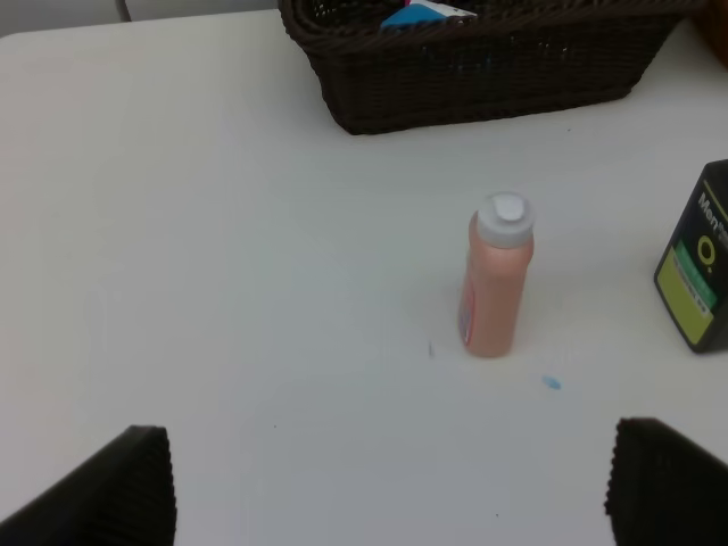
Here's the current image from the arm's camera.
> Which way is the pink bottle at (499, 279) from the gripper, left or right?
Right.
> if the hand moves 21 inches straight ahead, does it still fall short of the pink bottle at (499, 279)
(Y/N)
N.
